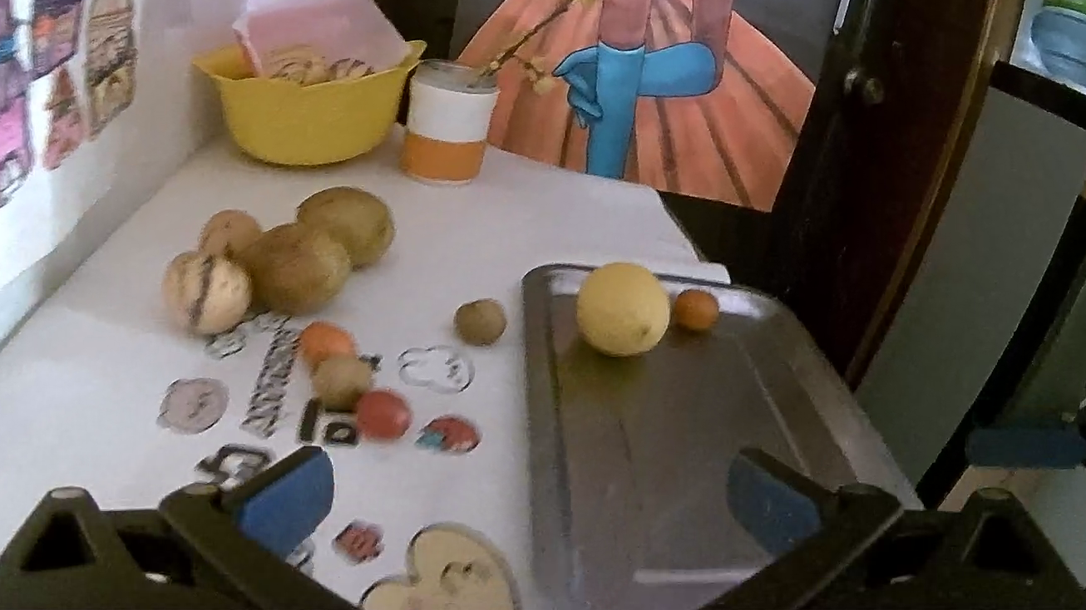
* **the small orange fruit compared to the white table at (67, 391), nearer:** white table
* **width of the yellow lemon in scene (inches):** 2
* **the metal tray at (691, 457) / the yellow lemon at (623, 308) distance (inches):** 4
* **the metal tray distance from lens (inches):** 12
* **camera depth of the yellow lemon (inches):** 14
